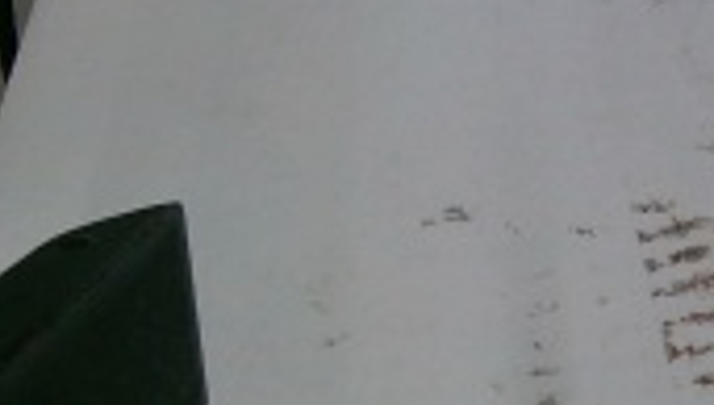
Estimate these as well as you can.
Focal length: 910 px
What distance separates the spot at pixel 645,256 from the camera? (Unit: cm) 29.0 centimetres.
What distance separates the brown smudges located at 699,281 from the camera? (Unit: cm) 28.1 centimetres.
What distance separates the spot at pixel 52,89 from the camera? (Unit: cm) 36.8 centimetres.
What distance separates the spot at pixel 432,302 from the camera? (Unit: cm) 29.1 centimetres.
What distance separates the spot at pixel 73,31 from the camera? (Unit: cm) 38.6 centimetres.
What distance separates the spot at pixel 48,390 from the camera? (Unit: cm) 7.3 centimetres.
